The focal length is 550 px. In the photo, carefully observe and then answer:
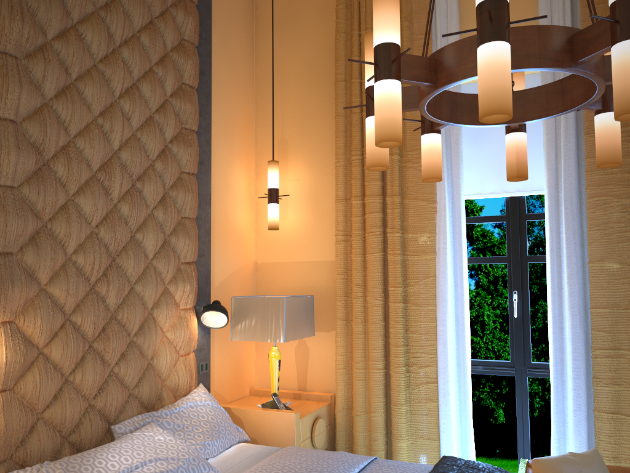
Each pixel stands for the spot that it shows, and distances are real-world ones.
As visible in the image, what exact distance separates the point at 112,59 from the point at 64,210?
904 mm

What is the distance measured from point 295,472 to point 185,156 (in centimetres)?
203

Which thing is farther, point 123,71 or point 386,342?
point 386,342

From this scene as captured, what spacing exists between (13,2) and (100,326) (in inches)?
61.2

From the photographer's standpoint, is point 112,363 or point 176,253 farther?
point 176,253

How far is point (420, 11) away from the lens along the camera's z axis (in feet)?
12.7

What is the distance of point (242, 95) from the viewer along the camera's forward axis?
4382 millimetres

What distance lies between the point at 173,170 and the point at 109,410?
145cm

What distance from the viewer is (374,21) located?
1.75 meters

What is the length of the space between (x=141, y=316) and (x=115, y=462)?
839 millimetres

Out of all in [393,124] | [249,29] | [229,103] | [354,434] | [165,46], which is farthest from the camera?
[249,29]

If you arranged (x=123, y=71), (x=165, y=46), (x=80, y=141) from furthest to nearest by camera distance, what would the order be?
(x=165, y=46), (x=123, y=71), (x=80, y=141)

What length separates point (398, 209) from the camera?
380cm

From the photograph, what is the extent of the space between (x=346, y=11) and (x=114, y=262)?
2.55 meters

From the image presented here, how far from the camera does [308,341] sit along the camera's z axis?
13.9 feet

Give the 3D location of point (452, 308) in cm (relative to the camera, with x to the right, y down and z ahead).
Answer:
(94, 41, 371)

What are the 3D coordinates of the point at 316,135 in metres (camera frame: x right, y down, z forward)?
(0.01, -0.89, 4.31)

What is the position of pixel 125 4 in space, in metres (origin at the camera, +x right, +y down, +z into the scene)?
(-1.07, -1.38, 3.08)

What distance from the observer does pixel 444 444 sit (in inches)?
142

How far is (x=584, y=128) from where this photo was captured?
3407 mm

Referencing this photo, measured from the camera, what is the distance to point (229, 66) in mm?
4212

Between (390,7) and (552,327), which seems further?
(552,327)

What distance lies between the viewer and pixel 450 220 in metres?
3.76
